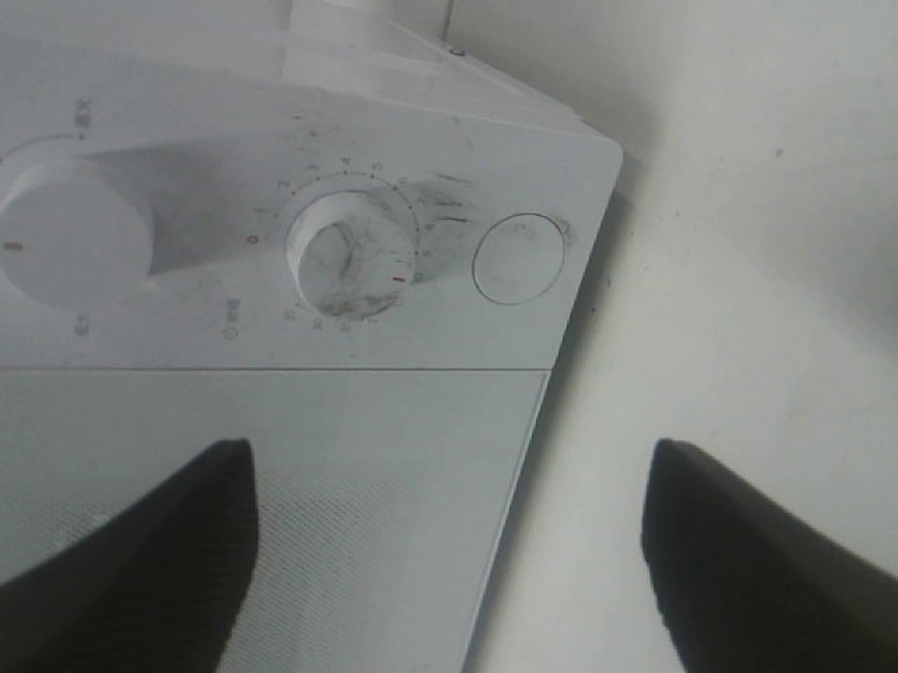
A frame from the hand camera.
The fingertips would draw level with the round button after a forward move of 13.5 centimeters.
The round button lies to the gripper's right.
